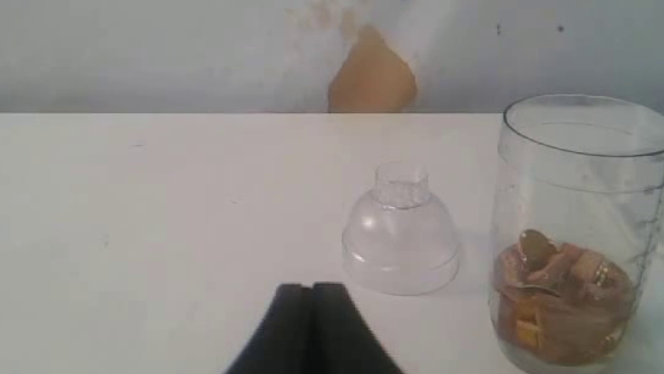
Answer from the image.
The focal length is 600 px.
how far from the low lip are the gripper tips right now
Measure in cm.
=> 20.9 centimeters
